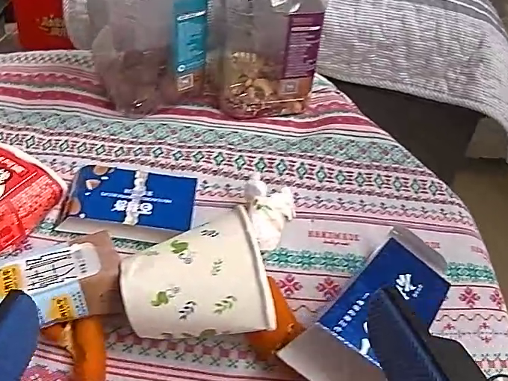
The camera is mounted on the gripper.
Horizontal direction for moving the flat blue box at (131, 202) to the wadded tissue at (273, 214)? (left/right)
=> right
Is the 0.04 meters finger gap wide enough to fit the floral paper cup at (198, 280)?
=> No
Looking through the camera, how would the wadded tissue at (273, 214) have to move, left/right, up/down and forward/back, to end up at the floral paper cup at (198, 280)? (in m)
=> left by 0.054, down by 0.029, back by 0.083
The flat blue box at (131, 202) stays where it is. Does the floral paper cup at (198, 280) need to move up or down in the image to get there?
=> up
